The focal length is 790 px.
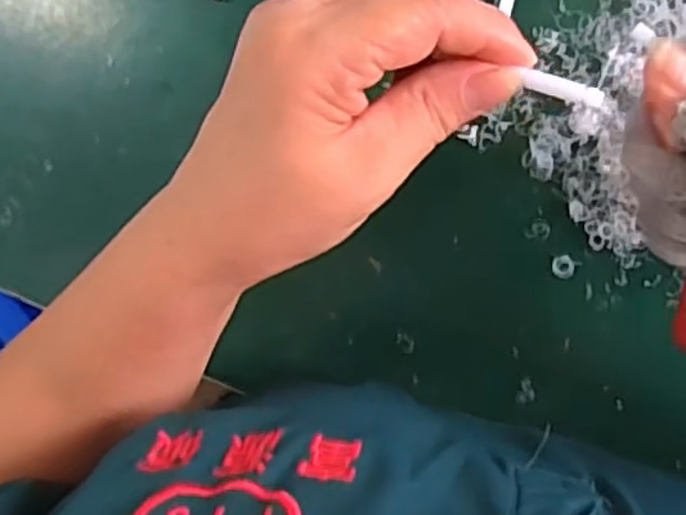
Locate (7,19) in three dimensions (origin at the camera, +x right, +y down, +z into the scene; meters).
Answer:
(-0.183, -0.131, 0.433)

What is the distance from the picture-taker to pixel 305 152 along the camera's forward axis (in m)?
0.232

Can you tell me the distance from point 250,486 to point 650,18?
276 millimetres

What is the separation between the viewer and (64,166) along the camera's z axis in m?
0.433

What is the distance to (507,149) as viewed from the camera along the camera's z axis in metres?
0.385

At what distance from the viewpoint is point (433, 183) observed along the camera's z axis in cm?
39.2

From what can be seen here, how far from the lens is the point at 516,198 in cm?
38.6

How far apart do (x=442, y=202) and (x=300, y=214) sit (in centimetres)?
16.2

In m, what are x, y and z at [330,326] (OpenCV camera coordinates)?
(-0.005, 0.033, 0.407)

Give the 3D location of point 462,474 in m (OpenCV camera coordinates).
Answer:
(0.039, 0.067, 0.260)

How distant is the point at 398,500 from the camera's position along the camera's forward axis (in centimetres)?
24.5

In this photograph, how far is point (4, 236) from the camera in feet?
1.442

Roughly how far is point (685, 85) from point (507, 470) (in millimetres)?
137

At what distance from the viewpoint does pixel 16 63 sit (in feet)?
1.413

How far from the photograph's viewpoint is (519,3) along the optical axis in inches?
14.92

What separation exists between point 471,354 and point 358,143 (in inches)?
7.31
